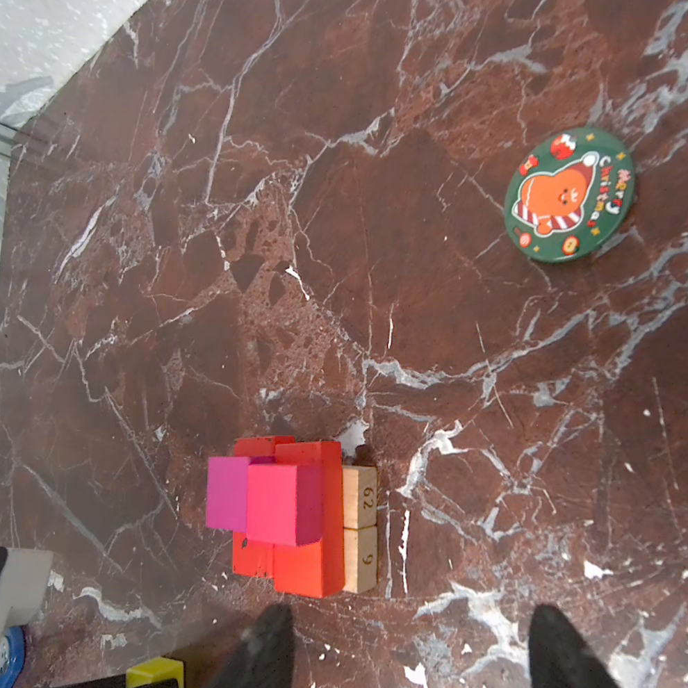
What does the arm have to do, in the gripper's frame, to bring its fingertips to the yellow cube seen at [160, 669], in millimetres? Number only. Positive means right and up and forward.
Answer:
[-142, -192, 111]
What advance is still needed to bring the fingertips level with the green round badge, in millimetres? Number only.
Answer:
124
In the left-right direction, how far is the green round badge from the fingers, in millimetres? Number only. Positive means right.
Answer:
66
